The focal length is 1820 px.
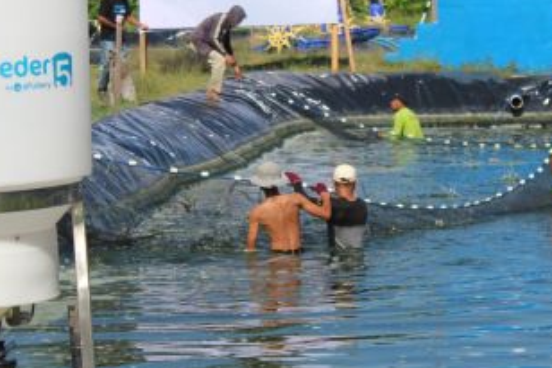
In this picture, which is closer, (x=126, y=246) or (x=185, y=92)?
(x=126, y=246)

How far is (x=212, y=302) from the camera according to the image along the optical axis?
49.2ft

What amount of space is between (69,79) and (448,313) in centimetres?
722

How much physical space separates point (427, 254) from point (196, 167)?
23.0ft

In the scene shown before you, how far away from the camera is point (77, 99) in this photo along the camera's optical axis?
7.59 m

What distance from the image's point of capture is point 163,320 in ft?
46.6

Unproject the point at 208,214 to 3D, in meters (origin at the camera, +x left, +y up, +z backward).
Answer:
(0.71, -0.32, -19.18)

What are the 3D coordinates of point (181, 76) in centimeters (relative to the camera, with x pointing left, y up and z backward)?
(168, 192, -3250)

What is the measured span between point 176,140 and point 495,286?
924 centimetres

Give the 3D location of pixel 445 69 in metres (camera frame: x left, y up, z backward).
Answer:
(-3.26, 2.20, -34.92)

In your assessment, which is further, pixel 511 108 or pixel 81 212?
pixel 511 108

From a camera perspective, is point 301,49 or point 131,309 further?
point 301,49

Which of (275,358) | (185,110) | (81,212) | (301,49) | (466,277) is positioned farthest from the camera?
(301,49)

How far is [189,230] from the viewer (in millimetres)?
18768

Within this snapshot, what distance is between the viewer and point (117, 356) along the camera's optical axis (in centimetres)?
1275

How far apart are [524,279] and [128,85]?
12131mm

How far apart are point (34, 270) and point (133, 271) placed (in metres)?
9.22

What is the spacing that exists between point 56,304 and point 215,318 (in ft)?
5.28

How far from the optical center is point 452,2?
3515cm

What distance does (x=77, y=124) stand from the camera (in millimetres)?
7597

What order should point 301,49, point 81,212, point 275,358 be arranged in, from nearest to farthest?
point 81,212
point 275,358
point 301,49

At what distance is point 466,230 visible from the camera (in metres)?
19.1

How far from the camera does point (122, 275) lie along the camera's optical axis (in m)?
16.6
